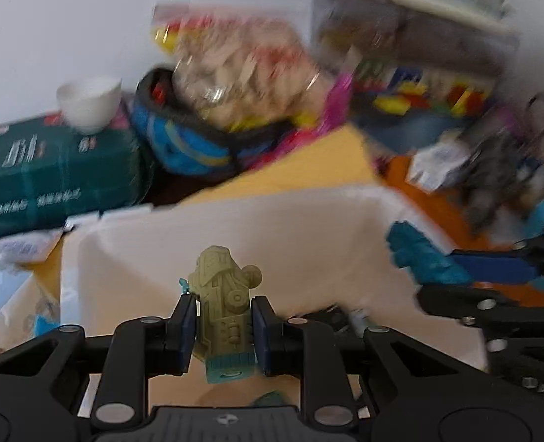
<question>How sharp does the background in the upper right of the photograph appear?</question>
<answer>Blurred and out of focus.</answer>
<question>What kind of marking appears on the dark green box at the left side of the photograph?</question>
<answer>The dark green box bears pale, light-coloured lettering or markings.</answer>
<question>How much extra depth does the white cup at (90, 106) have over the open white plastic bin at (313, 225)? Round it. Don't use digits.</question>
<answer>twelve centimetres</answer>
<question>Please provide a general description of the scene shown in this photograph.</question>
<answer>Black gripper fingers hold a small olive-green and teal object over an open white bin that contains several dark items. Behind the bin is a cluttered surface with a white cup-like container, a dark green box and assorted bags and other objects. Another black mechanical part is visible at the right edge.</answer>
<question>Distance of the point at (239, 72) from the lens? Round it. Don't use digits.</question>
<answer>forty-eight centimetres</answer>
